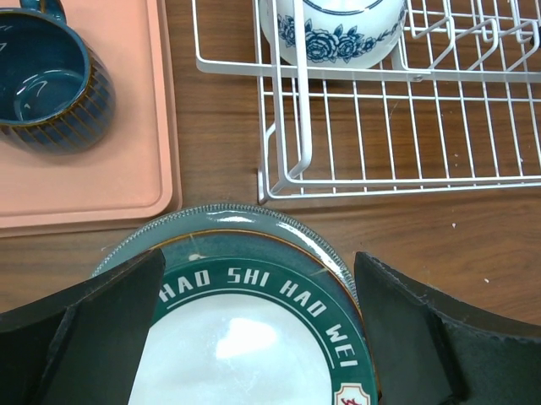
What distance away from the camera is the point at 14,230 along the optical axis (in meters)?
0.241

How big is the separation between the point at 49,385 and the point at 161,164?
0.610 feet

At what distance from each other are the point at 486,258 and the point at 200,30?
0.356m

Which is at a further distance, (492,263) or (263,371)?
(492,263)

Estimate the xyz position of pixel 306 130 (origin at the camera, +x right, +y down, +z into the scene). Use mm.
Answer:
(14, -35, 156)

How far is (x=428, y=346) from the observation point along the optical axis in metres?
0.078

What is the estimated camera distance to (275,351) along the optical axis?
22.9 cm

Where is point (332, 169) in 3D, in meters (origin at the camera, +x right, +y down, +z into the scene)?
(0.052, -0.033, 0.304)

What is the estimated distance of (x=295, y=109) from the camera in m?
0.300

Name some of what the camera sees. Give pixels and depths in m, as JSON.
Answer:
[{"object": "salmon tray", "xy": [127, 181], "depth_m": 0.254}, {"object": "large lettered plate", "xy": [254, 337], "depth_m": 0.227}]

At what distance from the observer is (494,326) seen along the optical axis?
2.69 inches

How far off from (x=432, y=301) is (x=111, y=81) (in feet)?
0.788

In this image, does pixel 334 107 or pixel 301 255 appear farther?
pixel 334 107

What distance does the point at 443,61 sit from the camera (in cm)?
34.5

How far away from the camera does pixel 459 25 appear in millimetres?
349

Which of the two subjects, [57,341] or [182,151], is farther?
[182,151]

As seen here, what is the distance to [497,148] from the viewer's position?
350mm

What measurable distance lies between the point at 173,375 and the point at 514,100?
16.65 inches
